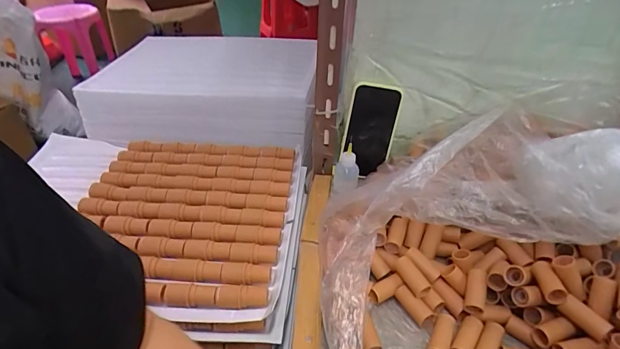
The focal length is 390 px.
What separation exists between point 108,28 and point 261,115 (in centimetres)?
194.7

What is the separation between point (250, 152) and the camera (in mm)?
644

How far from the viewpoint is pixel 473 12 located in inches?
21.79

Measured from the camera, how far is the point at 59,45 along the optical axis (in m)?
2.43

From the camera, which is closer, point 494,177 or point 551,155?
point 551,155

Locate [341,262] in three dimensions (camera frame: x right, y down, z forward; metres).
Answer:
(0.034, 0.093, 0.417)

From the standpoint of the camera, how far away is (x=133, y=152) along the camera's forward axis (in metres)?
0.64

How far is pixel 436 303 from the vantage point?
1.460 feet

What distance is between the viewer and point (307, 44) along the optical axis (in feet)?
2.90

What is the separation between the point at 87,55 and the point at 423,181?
2.42 metres

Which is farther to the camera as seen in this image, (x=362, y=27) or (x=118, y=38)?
(x=118, y=38)

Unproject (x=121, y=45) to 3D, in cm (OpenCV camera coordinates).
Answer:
(-100.8, -69.0, 211.5)

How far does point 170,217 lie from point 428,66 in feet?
1.34

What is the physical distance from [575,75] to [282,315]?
0.50 metres

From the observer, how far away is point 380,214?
1.412 feet

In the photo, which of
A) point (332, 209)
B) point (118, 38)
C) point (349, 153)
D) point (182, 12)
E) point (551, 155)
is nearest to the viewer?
point (551, 155)

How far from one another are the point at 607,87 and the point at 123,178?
69.5 centimetres

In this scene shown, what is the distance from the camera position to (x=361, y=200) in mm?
442

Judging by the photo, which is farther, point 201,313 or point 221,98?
point 221,98

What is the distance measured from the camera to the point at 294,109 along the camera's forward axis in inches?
27.68

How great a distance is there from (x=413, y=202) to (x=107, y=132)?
613mm

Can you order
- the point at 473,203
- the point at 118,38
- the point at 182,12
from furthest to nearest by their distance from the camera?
the point at 118,38 → the point at 182,12 → the point at 473,203

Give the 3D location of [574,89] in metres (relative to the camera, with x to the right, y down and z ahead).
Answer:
(0.359, -0.115, 0.537)
